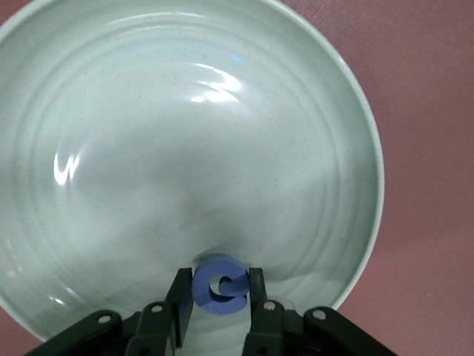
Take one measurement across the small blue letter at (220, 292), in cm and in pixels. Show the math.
Physical size ≈ 3.1 cm
Endpoints: (220, 255), (220, 314)
Size in pixels = 314 - 255 = 59 px
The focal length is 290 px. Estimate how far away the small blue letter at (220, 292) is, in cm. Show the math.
Depth = focal length × physical size / size in pixels = 290 × 3.1 / 59 = 15.2 cm
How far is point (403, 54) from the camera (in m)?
0.145
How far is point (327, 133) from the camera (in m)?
0.143
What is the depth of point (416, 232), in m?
0.171
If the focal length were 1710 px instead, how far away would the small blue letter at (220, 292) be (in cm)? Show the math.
Depth = focal length × physical size / size in pixels = 1710 × 3.1 / 59 = 89.8 cm
